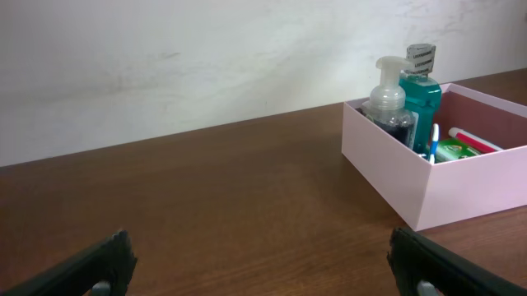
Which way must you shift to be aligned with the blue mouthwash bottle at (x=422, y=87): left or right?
Should be right.

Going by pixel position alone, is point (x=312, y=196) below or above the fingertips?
In the picture, point (x=312, y=196) is above the fingertips.

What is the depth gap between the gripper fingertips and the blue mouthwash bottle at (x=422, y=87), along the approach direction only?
Roughly 266 mm ahead of the tips.

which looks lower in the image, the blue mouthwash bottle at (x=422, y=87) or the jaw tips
In the image, the jaw tips appear lower than the blue mouthwash bottle at (x=422, y=87).

